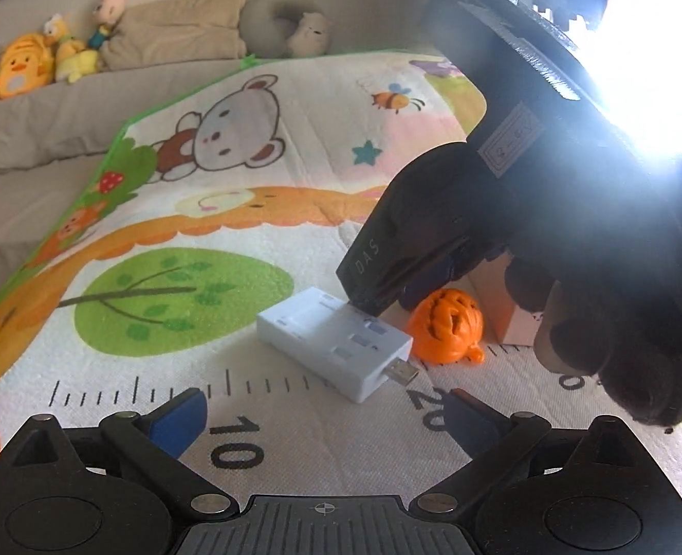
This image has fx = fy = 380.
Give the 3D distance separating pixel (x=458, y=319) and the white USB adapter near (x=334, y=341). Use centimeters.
Approximately 7.0 cm.

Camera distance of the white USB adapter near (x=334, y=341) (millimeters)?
I'd say 197 mm.

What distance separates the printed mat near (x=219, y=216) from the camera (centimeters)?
Somewhere near 38.5 cm.

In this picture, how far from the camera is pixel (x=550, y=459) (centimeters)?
8.2 cm, roughly.

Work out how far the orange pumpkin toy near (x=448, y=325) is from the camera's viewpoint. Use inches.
The orange pumpkin toy near (x=448, y=325) sits about 8.1 in away.

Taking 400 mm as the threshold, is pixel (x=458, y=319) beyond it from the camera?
nope

